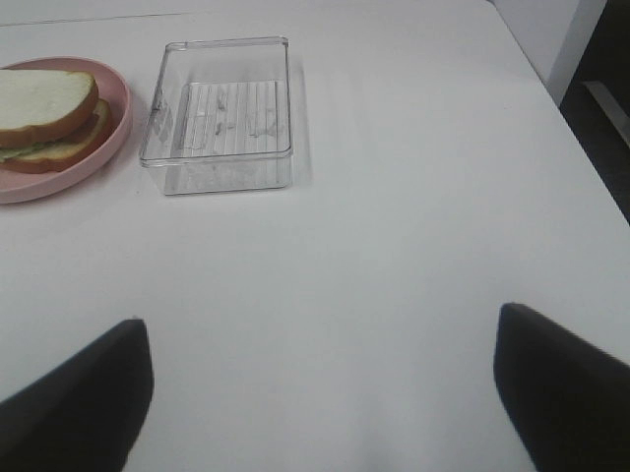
> How far does the hand have to reach forward to get level with the pink round plate @ (18, 187)?
(A) 3.6 in (B) 12.5 in (C) 6.7 in (D) 23.3 in
B
> Lateral offset, tool tip to the pink round plate @ (18, 187)?
(A) right by 9.9 in (B) left by 9.9 in
B
